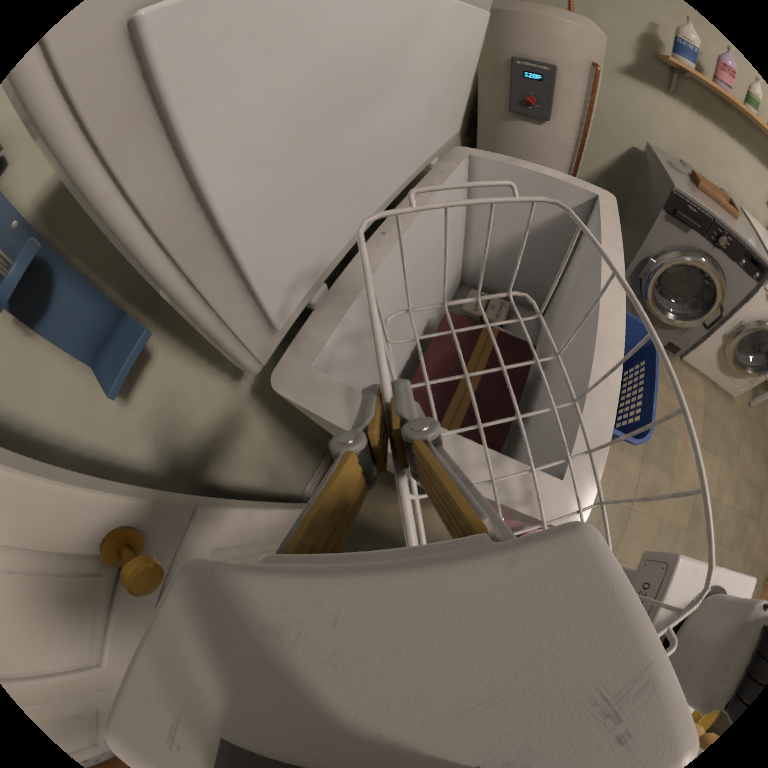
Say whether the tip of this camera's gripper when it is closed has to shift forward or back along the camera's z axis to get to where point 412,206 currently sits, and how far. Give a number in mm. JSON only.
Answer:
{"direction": "forward", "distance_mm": 49}

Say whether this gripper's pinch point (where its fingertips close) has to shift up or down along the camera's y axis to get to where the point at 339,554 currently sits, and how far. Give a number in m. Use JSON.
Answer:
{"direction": "down", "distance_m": 0.022}

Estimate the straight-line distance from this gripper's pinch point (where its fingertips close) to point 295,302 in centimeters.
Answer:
27.3

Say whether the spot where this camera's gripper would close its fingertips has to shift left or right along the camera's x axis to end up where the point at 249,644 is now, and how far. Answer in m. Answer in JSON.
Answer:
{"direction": "left", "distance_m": 0.026}

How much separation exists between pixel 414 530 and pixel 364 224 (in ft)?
0.742

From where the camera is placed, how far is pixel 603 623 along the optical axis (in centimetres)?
2.3

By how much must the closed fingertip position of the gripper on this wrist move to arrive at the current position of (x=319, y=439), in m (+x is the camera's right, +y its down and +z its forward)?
(-0.235, 0.183, 0.852)

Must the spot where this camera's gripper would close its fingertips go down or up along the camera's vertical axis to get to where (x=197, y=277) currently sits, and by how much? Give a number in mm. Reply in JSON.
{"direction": "up", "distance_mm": 108}

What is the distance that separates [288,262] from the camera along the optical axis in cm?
31.1

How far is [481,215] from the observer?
0.849 metres

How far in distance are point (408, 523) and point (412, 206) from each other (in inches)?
9.41

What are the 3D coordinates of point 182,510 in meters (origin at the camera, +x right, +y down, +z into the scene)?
(-0.245, 0.154, 0.275)

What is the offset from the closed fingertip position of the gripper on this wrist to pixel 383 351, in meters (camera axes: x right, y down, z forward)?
(-0.003, -0.035, -0.001)

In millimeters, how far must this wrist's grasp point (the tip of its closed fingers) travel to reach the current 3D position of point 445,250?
192

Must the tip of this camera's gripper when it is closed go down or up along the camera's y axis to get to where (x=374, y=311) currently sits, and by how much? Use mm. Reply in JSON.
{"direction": "up", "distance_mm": 62}

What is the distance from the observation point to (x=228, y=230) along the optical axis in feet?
0.648

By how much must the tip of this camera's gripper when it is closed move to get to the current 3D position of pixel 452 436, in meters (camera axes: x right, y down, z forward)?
(0.086, 0.053, 0.199)

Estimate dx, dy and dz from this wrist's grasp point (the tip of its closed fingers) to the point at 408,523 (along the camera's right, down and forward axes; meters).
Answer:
(0.009, 0.052, -0.040)

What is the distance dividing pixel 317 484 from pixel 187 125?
119.8cm

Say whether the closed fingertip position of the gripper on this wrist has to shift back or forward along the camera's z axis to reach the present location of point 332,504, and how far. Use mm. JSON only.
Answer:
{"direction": "back", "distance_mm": 76}
